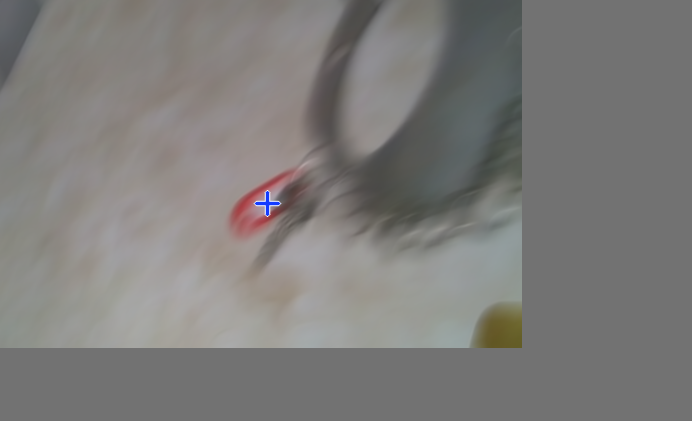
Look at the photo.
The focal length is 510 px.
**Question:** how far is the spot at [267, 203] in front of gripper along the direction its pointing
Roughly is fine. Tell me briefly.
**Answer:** 7 inches from the fingertips.

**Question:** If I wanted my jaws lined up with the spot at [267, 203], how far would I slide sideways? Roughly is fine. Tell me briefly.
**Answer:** Looks like 1 inch to the right.

